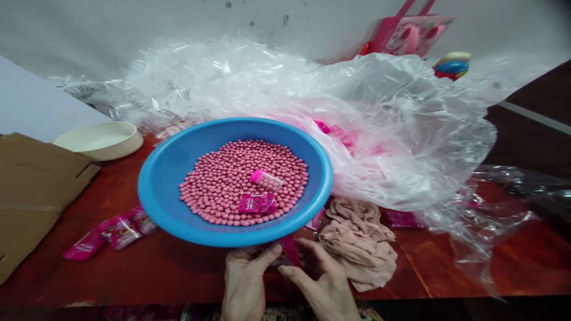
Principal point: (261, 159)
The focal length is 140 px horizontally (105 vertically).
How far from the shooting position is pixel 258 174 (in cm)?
29.6

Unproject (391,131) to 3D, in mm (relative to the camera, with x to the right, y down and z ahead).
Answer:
(274, -78, 296)

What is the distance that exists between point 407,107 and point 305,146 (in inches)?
7.43

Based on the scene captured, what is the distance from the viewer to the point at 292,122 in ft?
1.026

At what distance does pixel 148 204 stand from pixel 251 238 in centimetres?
15.9

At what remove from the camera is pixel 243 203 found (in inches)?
10.04

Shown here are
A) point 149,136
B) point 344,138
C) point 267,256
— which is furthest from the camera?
point 149,136

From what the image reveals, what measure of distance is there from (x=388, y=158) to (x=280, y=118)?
0.238 metres

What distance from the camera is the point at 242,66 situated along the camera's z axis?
456 millimetres

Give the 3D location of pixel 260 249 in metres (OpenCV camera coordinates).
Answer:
(-0.002, 0.176, 0.207)

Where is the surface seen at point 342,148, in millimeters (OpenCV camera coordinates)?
(162, -28, 282)

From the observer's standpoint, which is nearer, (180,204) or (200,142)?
(180,204)

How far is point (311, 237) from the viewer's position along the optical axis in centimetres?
26.6

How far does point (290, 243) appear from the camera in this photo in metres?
0.200

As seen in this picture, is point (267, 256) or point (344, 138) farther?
point (344, 138)

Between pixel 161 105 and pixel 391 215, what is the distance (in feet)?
2.363

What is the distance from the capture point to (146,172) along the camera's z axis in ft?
0.777

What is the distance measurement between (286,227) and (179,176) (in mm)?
250

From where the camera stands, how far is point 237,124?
339mm

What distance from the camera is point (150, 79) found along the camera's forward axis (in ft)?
1.530

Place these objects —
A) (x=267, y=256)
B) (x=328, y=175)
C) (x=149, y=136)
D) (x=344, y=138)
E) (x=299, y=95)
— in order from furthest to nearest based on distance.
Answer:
(x=149, y=136) > (x=344, y=138) > (x=299, y=95) > (x=328, y=175) > (x=267, y=256)

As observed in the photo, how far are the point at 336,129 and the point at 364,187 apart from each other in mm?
241

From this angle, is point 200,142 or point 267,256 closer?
point 267,256
